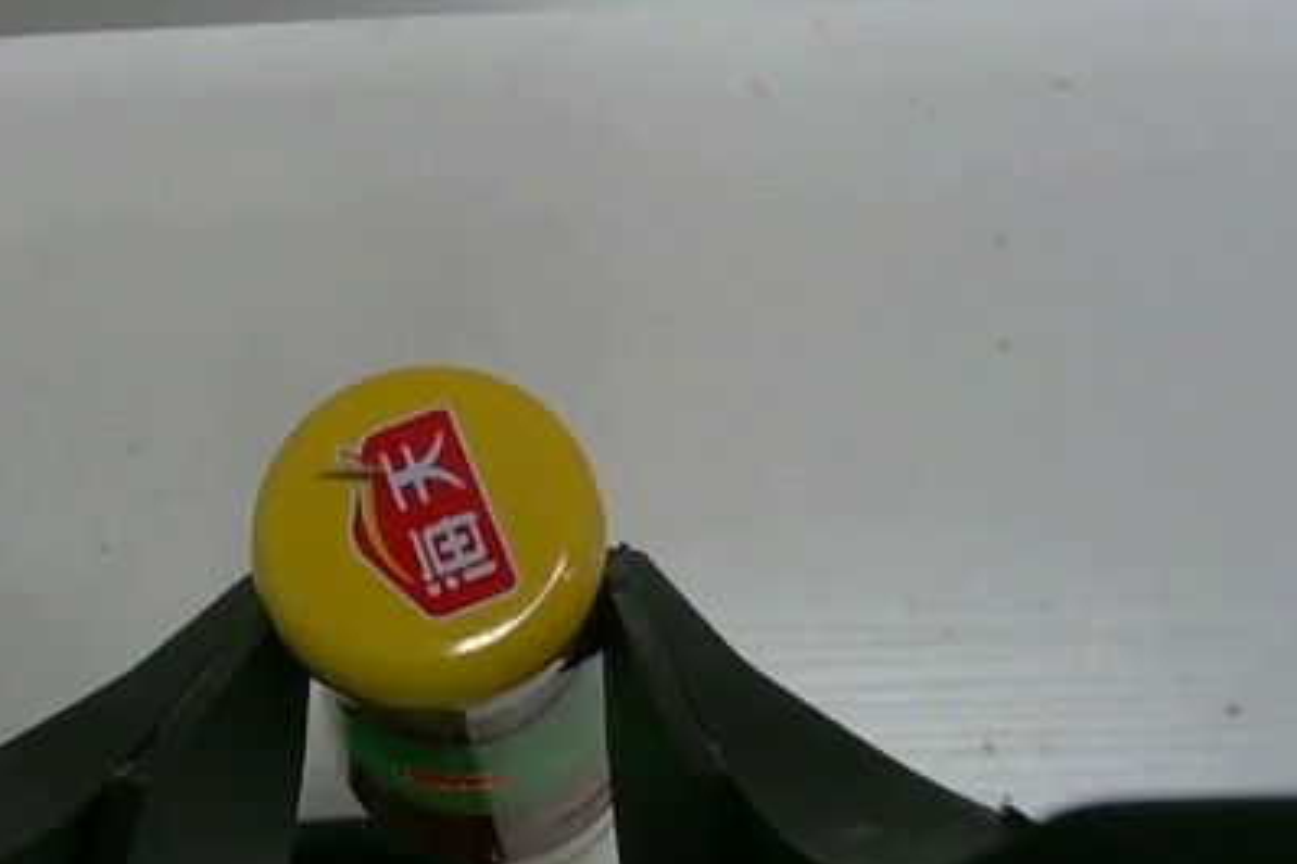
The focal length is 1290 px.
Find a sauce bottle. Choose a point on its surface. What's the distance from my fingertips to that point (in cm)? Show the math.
Where the fingertips would meet: at (454, 589), depth ≈ 14.9 cm
Sauce bottle: at (431, 526), depth ≈ 11.8 cm
Ahead = object depth − fingertip depth = 11.8 − 14.9 = -3.1 cm
Right of the fingertips ≈ -0.1 cm
Down from the fingertips ≈ -1.0 cm
Straight-line distance = √(ahead² + right² + down²) = √((-3.1)² + (-0.1)² + (-1.0)²) = 3.3 cm
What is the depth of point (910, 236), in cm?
36.7
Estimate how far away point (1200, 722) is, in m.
0.31
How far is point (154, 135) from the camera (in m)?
0.40
